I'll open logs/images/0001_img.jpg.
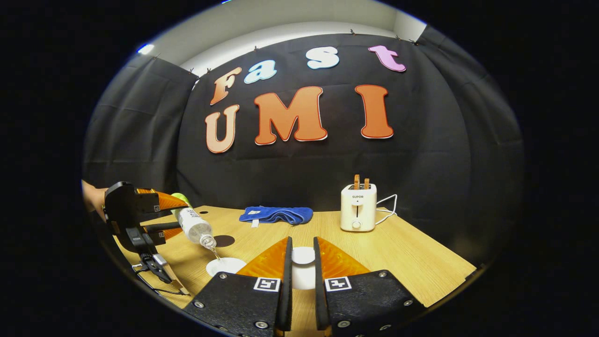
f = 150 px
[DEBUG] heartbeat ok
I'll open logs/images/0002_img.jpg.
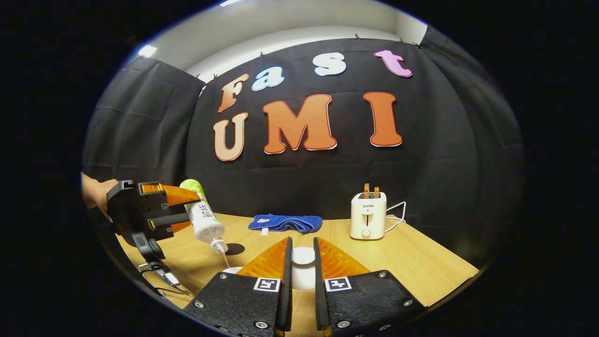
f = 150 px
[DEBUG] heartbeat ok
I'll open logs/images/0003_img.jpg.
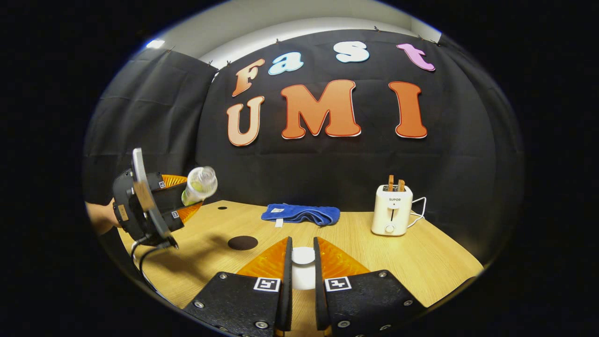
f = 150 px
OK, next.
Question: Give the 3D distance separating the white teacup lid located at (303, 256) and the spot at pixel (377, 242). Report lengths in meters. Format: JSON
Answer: {"result_m": 0.352}

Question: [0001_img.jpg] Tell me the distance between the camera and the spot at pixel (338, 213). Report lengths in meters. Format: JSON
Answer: {"result_m": 0.648}

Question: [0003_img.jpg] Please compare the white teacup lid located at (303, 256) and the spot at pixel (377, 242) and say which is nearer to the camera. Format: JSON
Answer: {"result": "white teacup lid located at (303, 256)"}

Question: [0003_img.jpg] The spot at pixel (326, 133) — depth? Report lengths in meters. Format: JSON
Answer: {"result_m": 0.609}

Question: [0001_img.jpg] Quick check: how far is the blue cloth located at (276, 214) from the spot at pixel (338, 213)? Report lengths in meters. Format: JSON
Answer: {"result_m": 0.281}

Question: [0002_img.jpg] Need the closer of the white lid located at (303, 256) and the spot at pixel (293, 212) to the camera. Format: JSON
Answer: {"result": "white lid located at (303, 256)"}

